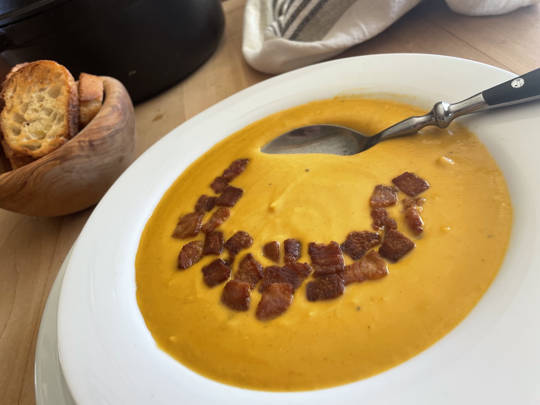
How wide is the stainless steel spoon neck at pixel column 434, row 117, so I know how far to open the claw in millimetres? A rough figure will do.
Somewhere near 11 mm.

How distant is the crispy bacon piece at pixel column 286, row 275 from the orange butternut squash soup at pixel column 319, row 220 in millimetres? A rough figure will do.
approx 34 mm

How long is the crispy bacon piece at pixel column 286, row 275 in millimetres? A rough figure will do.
About 23 mm.

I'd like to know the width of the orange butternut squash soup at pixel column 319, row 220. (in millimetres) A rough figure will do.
roughly 175 mm

